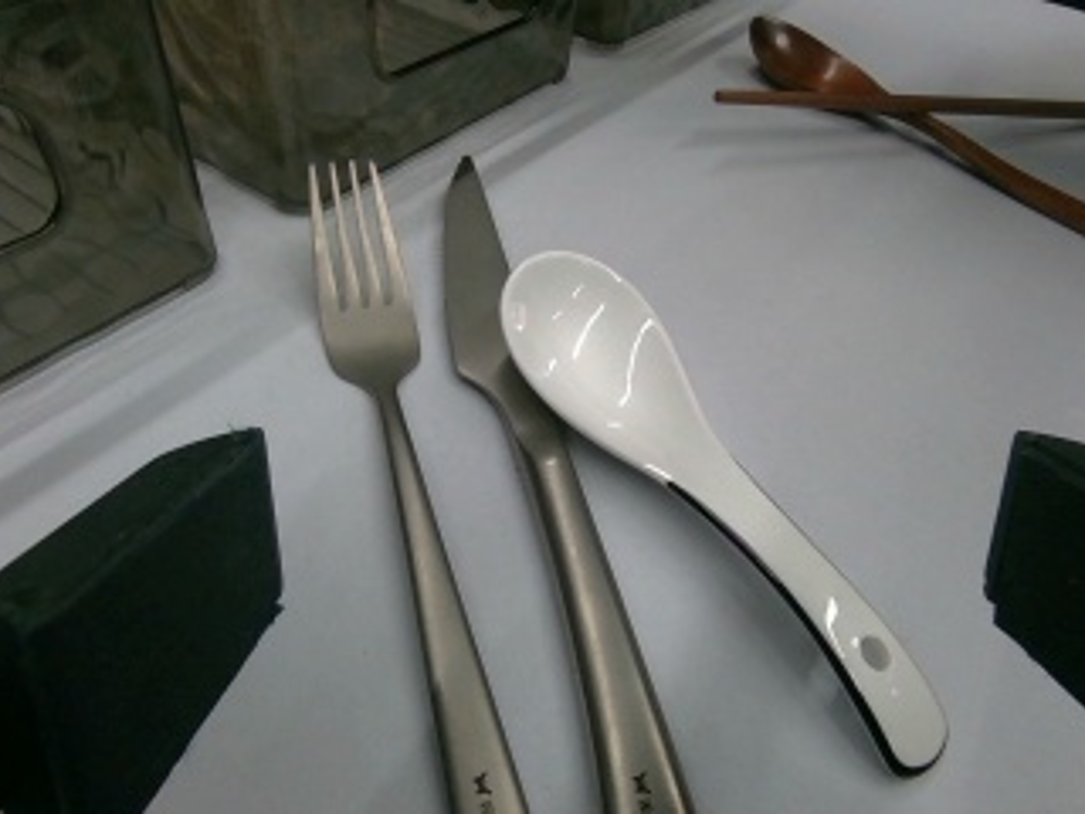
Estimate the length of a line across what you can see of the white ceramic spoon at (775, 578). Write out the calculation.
True span ≈ 13.6 cm
Edge pixels: (523, 262), (928, 768)
Span in the image = √((928 − 523)² + (768 − 262)²) = 648 px
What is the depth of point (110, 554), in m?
0.057
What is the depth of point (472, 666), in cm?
13.3
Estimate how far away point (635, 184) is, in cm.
25.9
